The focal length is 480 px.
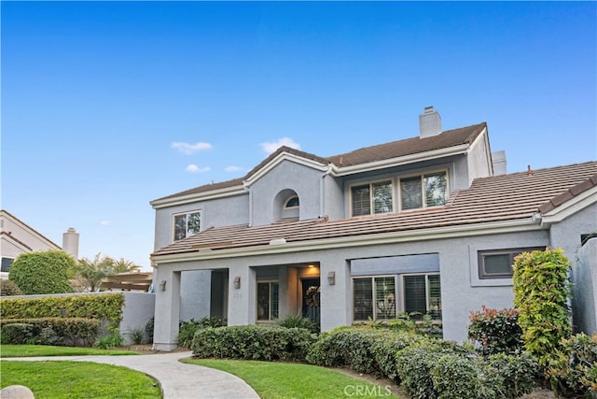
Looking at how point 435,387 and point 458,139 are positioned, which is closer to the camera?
point 435,387

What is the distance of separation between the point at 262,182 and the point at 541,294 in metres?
13.2

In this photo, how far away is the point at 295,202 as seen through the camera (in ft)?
66.5

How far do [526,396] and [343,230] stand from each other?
334 inches

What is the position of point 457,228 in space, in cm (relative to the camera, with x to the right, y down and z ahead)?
(438, 80, 1320)

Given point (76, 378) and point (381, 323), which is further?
point (381, 323)

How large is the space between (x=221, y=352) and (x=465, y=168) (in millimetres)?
10211

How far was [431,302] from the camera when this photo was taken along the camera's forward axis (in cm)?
1584

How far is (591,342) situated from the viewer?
726 centimetres

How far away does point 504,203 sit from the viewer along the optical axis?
1384 centimetres

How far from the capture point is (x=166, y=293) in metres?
19.0

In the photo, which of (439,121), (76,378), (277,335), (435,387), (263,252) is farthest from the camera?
(439,121)

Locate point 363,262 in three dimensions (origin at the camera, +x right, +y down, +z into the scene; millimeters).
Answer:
(2358, 2273, 17422)

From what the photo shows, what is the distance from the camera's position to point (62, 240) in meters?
40.2

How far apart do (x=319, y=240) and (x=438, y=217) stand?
3879 millimetres

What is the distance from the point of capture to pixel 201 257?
60.4ft

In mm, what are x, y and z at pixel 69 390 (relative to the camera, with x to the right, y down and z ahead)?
(-4277, 3554, 8945)

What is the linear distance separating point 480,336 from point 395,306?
659 centimetres

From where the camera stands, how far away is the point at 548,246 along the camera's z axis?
1202cm

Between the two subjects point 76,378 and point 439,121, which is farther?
point 439,121

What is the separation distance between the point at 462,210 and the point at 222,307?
12317 mm

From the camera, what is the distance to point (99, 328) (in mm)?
19438

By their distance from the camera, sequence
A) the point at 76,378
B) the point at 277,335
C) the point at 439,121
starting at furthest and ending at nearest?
the point at 439,121, the point at 277,335, the point at 76,378
